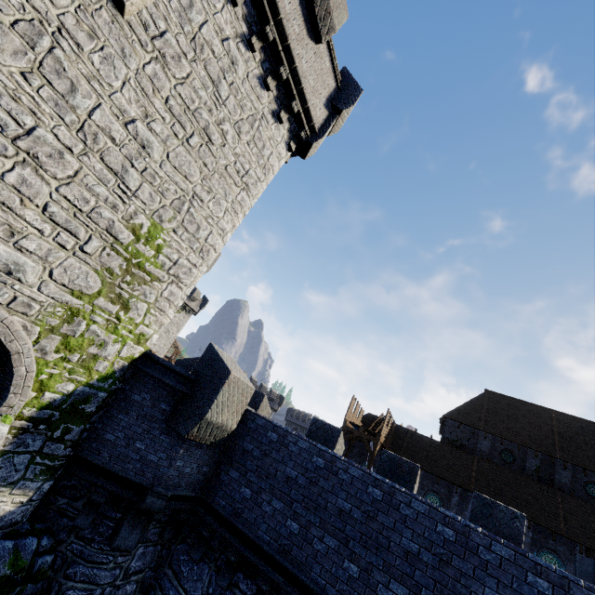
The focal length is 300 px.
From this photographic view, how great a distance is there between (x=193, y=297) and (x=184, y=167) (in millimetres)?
41763

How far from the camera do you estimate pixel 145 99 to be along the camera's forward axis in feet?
20.7

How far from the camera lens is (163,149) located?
22.4 feet

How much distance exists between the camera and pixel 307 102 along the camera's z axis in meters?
10.2

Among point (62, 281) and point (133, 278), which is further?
point (133, 278)

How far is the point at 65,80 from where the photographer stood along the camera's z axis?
5.19 metres

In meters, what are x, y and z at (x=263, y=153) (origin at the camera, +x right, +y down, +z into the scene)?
(-1.09, -4.61, 9.54)

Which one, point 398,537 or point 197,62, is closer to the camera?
point 398,537

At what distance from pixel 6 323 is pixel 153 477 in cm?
454

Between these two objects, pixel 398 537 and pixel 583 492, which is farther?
pixel 583 492

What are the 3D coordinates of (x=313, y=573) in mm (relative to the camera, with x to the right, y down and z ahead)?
(353, 5979, 6453)

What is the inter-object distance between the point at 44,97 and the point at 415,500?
1052 cm

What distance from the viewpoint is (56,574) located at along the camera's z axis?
6.38 metres

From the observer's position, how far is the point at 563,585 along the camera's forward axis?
5180mm

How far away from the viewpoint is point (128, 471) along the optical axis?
22.5 ft

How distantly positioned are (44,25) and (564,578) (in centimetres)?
1285

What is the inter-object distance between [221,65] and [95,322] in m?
7.05

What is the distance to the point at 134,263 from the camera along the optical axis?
6785 mm

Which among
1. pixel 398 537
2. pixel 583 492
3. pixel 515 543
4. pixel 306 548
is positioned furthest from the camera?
pixel 583 492

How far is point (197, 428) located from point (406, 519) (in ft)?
16.6

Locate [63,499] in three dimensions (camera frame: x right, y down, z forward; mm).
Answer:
(-5290, 4575, 6730)

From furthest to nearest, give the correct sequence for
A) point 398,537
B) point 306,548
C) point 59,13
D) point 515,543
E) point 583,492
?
point 583,492, point 515,543, point 306,548, point 398,537, point 59,13

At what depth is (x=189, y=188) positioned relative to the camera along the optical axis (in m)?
7.57
